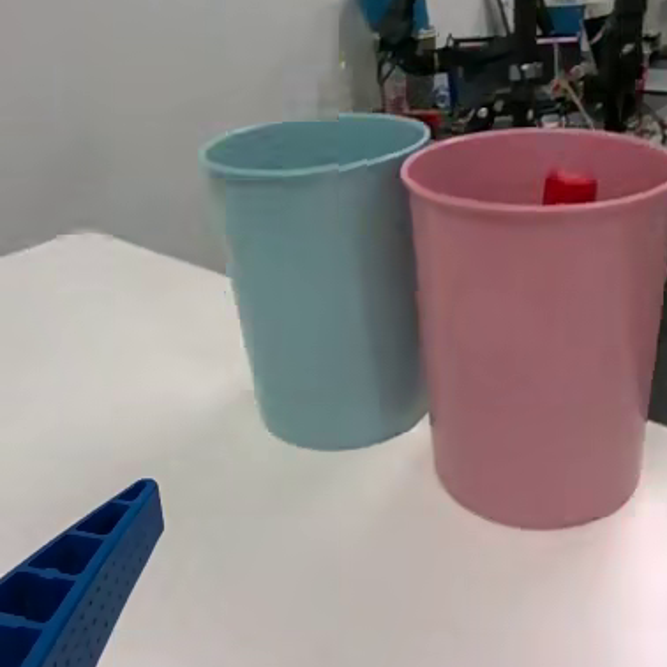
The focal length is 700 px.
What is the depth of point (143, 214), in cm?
167.0
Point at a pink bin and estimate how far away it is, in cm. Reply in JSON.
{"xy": [539, 359], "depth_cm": 38.3}
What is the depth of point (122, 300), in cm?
79.2
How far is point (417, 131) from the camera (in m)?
0.52
